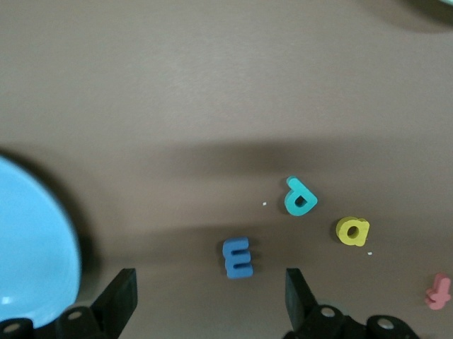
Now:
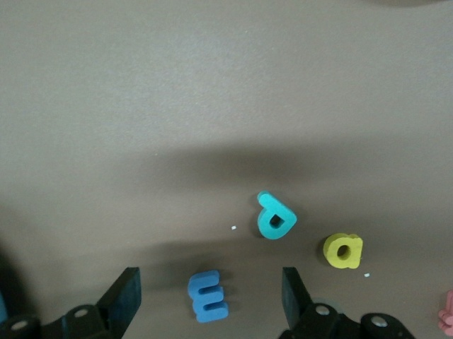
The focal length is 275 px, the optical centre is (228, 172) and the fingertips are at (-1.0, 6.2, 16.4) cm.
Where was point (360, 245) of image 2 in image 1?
[367, 227]
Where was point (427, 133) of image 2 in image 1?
[434, 140]
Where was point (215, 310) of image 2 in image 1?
[242, 269]
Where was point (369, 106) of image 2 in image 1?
[387, 114]
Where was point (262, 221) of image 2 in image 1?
[288, 200]
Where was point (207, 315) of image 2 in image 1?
[235, 272]
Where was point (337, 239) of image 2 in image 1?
[349, 221]
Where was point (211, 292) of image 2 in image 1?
[240, 254]
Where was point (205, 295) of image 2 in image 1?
[235, 256]
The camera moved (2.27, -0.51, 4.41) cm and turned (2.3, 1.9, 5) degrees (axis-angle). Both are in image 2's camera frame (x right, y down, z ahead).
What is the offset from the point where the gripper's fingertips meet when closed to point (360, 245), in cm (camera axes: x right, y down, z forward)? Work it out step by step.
In image 1: (367, 227)
Lens distortion: small
Corrected for the turn = (367, 227) rotated by (-2.3, -1.9, -5) degrees = (361, 226)
Parallax in y = 226 − 245 = -19 px
Pixels from centre = 226 − 172 = 54 px
Depth = (focal length × move down − pixels from centre × move ahead) / parallax = (275 × (-0.51) − 54 × 4.41) / (-19) = (-140.25 − 238.14) / (-19) = -378.39 / (-19) = 19.9 cm
Right of the camera = (x − centre x) × depth / focal length = (360 − 228) × 19.9 / 275 = 9.6 cm
Down from the camera = (y − centre y) × depth / focal length = (245 − 172) × 19.9 / 275 = 5.3 cm
From the fingertips = (right, down, depth) − fingertips = (9.6, 5.3, 19.9) − (-1.0, 6.2, 16.4) = (10.6, -0.9, 3.5) cm
If I closed now, would that point be between the fingertips? no
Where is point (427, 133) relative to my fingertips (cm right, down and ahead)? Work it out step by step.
In image 1: (434, 140)
Lens distortion: small
Corrected for the turn = (434, 140) rotated by (-2.3, -1.9, -5) degrees = (416, 135)
Parallax in x = 416 − 427 = -11 px
Pixels from centre = 416 − 228 = 188 px
Depth = (focal length × move right − pixels from centre × move ahead) / parallax = (275 × 2.27 − 188 × 4.41) / (-11) = (624.25 − 829.08) / (-11) = -204.83 / (-11) = 18.6 cm
Right of the camera ≈ 13.6 cm
Down from the camera ≈ -2.7 cm
From the fingertips = (right, down, depth) − fingertips = (13.6, -2.7, 18.6) − (-1.0, 6.2, 16.4) = (14.6, -8.9, 2.2) cm
If I closed now, would that point be between the fingertips? no
